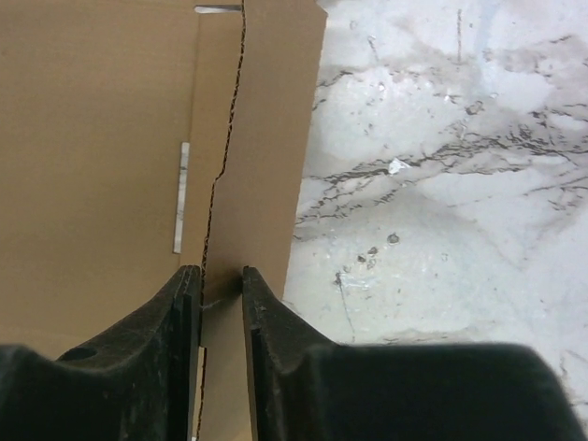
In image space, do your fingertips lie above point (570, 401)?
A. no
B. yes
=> B.
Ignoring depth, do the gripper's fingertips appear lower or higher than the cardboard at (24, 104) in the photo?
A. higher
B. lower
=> B.
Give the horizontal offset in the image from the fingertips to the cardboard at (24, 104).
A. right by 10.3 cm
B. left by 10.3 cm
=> B.
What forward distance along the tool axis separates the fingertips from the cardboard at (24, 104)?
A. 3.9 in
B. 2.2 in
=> A.
